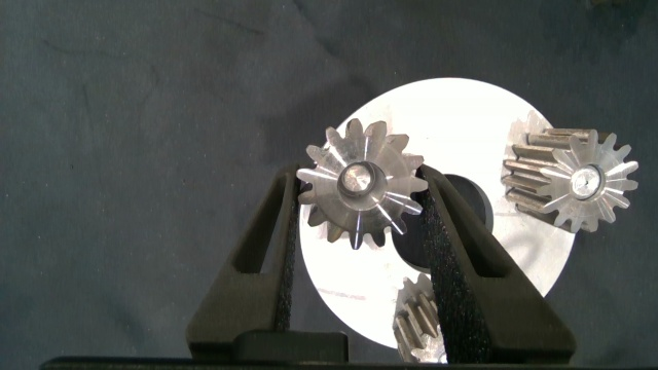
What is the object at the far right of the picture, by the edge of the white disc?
A silver metal gear
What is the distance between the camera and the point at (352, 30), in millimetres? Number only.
154
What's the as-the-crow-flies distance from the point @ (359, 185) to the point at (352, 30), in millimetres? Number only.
85
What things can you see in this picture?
I can see three metal gears, a white disc with a dark center, black gripper fingers and a dark surface.
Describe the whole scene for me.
A black gripper holds a shiny metal gear between its two fingers, above a dark surface. Below it is a white disc with a dark center. Two more metal gears are at the disc, one near its right edge and one near the bottom, partly hidden by a finger.
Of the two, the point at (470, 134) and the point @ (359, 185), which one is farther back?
point at (470, 134)
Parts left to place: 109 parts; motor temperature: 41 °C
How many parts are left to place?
There are 109 parts left to place.
